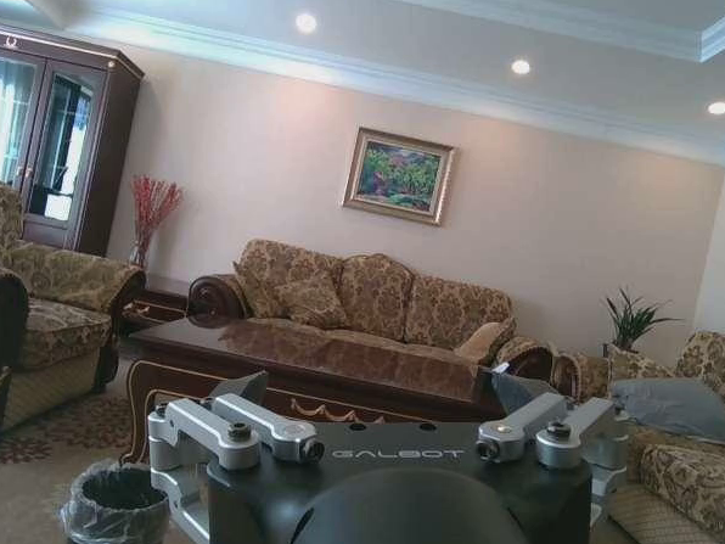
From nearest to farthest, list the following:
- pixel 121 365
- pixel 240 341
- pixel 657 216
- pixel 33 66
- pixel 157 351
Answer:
pixel 157 351, pixel 240 341, pixel 121 365, pixel 33 66, pixel 657 216

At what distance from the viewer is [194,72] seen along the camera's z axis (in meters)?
3.780

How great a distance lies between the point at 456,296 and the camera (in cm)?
349.3

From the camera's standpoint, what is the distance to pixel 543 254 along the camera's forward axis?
379.8 centimetres

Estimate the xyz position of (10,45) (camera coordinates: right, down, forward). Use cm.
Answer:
(-250.8, -161.3, 333.8)

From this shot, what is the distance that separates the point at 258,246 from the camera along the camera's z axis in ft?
11.543

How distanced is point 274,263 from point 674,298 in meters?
3.166

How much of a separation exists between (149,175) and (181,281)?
891 millimetres

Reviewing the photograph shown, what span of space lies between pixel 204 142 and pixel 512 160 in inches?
96.82

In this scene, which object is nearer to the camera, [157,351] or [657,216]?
[157,351]

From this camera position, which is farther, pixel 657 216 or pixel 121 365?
pixel 657 216

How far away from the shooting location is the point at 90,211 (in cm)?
346.0

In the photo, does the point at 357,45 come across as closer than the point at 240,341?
No

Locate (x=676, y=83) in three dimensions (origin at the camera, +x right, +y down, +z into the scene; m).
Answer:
(2.067, -1.242, 3.121)

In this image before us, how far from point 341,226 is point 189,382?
2.253 metres

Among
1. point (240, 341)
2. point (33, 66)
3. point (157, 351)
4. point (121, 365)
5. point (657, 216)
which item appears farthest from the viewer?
point (657, 216)

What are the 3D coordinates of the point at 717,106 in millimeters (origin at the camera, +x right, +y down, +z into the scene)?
(2460, -1150, 3298)

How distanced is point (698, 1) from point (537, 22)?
798mm

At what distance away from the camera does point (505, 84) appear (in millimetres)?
3647

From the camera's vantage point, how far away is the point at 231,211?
12.444 ft

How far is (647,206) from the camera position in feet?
12.474

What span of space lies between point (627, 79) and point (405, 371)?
2.627 meters

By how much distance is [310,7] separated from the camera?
315.4 centimetres
